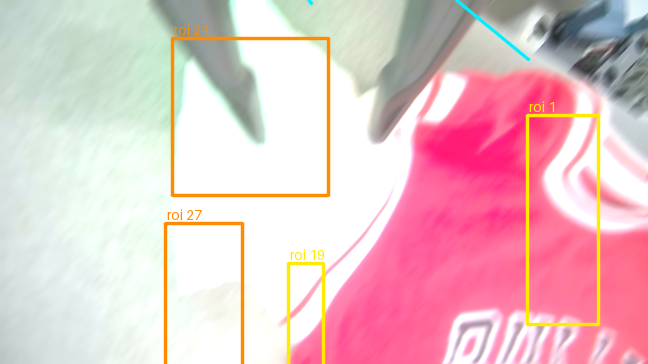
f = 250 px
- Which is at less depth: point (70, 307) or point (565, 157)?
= point (70, 307)
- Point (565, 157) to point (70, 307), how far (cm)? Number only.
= 28.4
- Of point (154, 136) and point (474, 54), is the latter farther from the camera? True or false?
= true
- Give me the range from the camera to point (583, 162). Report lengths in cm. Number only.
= 14.9
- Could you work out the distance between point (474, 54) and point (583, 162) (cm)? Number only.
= 9.5
